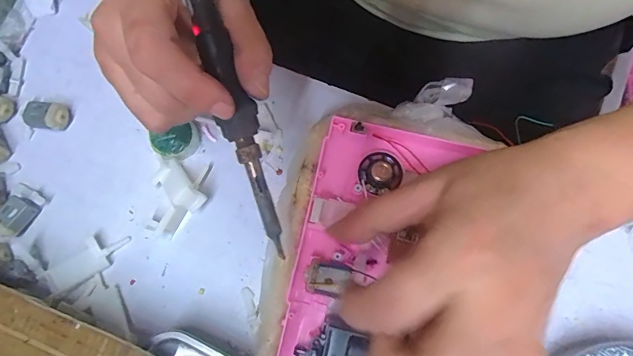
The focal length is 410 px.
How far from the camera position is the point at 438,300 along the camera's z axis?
158 mm

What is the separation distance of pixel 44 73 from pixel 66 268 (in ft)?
0.523

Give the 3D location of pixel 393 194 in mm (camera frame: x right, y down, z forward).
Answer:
(40, 9, 209)

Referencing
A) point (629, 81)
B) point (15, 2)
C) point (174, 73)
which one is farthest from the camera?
point (629, 81)

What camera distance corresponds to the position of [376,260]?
25.6cm

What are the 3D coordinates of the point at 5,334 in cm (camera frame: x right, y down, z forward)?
(-17.7, 8.9, 22.9)

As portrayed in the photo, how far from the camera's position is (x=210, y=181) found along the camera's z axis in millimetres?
298

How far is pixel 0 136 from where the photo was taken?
0.964 ft

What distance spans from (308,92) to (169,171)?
12.0 centimetres

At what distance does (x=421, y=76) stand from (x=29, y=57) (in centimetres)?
37.9

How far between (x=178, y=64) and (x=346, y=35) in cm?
33.9

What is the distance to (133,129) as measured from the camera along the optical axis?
0.308 m

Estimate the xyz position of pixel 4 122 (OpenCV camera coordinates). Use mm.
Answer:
(-238, -42, 305)

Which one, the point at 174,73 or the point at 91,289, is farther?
the point at 91,289

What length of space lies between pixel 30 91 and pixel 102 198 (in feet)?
0.350

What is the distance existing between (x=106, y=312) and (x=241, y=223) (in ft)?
0.349

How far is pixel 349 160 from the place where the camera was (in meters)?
0.266

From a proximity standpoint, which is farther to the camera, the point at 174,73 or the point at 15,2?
the point at 15,2

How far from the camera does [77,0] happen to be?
33.3cm

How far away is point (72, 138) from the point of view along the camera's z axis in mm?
307

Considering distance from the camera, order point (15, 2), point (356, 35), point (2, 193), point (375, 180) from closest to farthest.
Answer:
1. point (375, 180)
2. point (2, 193)
3. point (15, 2)
4. point (356, 35)

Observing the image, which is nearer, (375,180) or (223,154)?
(375,180)

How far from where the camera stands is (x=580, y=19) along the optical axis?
23.8 centimetres
